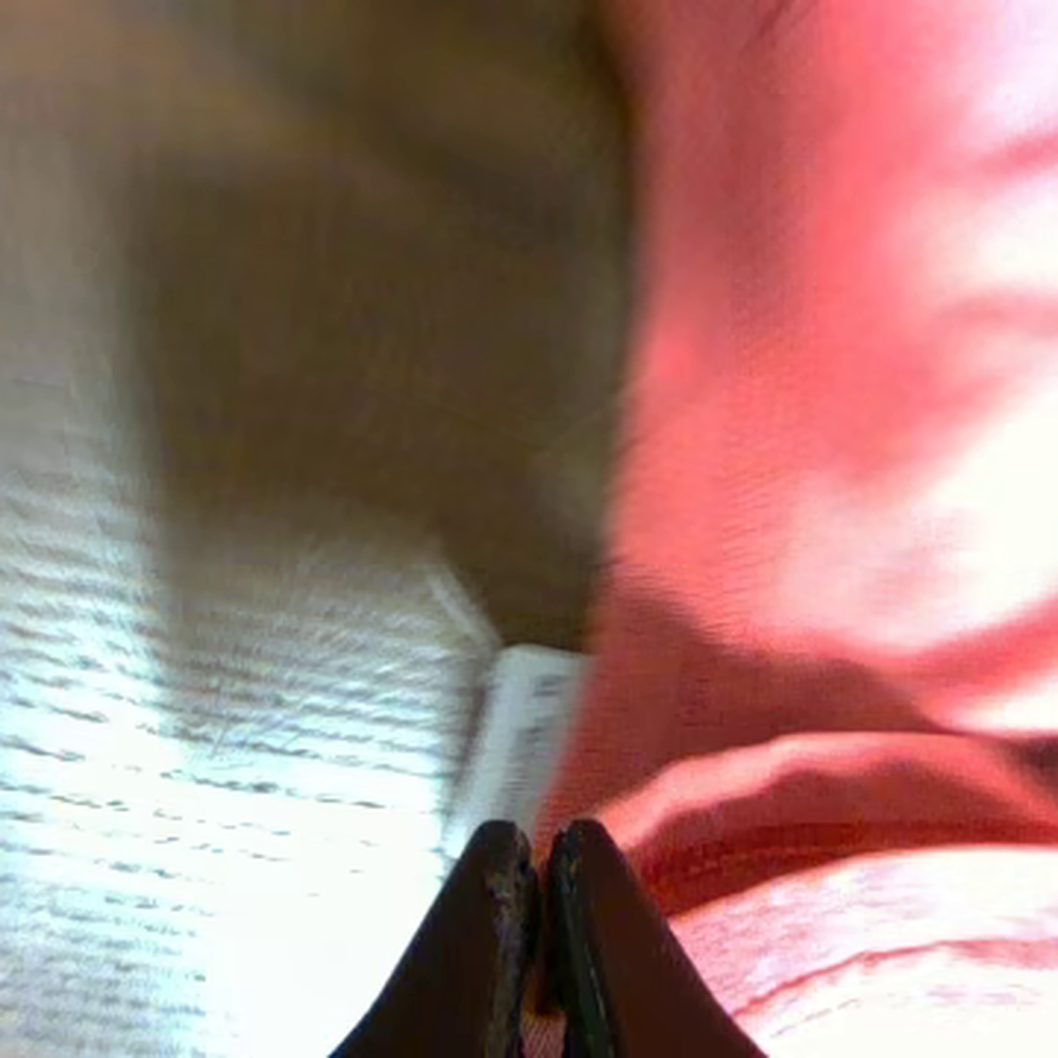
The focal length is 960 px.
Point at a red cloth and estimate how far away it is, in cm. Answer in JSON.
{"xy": [1015, 765], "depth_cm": 14.5}
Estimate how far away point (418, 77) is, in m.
0.110
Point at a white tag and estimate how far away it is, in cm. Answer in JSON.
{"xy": [539, 674], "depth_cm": 12.9}
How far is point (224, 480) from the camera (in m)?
0.115
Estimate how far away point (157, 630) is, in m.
0.117
